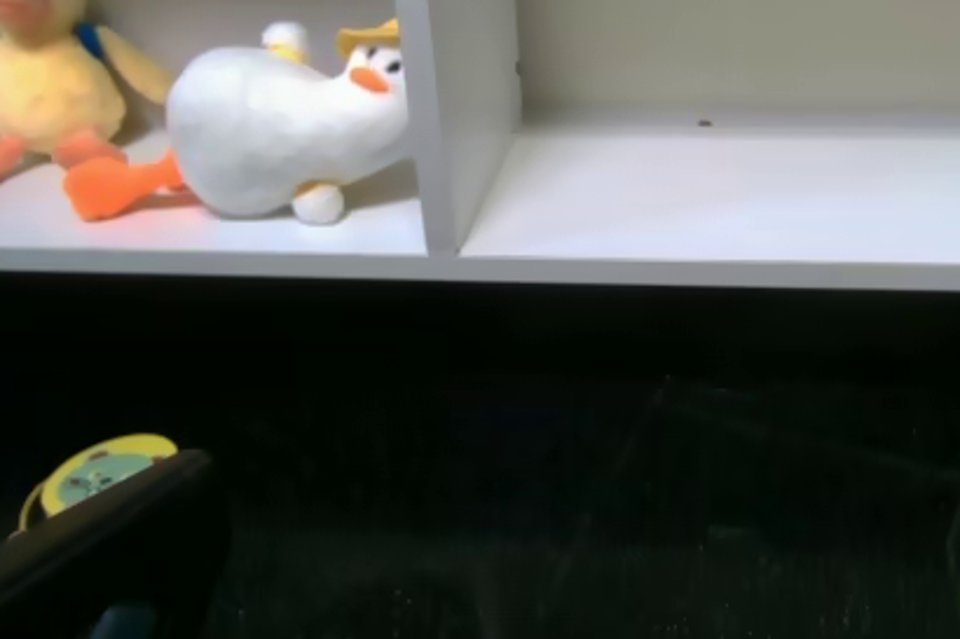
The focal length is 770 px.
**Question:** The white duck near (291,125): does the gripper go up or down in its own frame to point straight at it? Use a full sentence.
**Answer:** In the gripper frame, pointing straight at the white duck near (291,125) requires the gripper to move down.

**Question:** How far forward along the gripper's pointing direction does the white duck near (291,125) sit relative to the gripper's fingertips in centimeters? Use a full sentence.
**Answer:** Projected onto the approach axis, the distance from the fingertips to the white duck near (291,125) comes to 24.1 cm.

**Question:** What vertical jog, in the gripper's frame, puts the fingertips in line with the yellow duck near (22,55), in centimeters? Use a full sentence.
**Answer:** In the end effector's frame, the vertical correction needed to align with the yellow duck near (22,55) is 3.1 cm down.

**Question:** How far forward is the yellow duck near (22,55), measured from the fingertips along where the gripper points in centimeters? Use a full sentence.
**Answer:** Counting only the direction the gripper points, the yellow duck near (22,55) is ahead of the jaw tips by 31.8 cm.

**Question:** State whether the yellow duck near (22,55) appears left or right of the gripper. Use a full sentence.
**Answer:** In the photo, the yellow duck near (22,55) is found to the left of the gripper.

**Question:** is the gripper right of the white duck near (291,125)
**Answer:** yes

